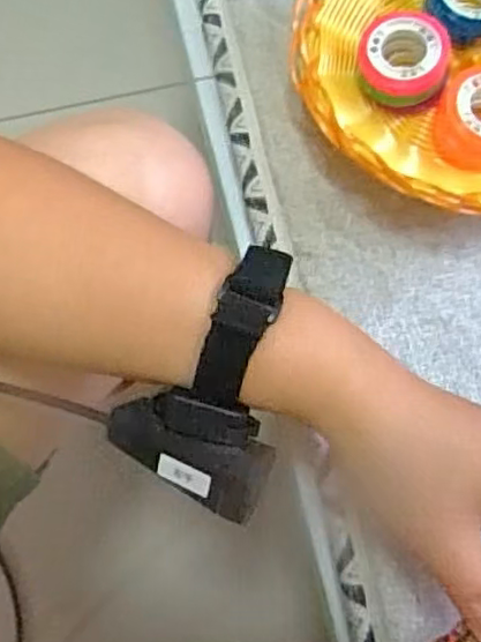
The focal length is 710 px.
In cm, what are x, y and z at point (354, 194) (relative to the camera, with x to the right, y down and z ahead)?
(6.9, -7.8, 42.6)

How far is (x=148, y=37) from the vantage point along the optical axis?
1.816 metres

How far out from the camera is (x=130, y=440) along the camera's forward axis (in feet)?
1.034

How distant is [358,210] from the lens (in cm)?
42.5

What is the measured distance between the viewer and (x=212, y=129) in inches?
18.83

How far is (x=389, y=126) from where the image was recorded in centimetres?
41.2

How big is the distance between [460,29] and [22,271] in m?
0.294

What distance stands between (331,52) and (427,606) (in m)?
0.303

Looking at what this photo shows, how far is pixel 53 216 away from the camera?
0.296 meters

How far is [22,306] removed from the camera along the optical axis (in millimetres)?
296

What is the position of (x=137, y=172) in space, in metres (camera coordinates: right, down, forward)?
(-0.054, -0.080, 0.370)

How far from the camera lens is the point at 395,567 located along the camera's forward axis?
1.257ft

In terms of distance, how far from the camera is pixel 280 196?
426 mm

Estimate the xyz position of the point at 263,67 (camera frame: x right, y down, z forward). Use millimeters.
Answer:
(14, -164, 442)
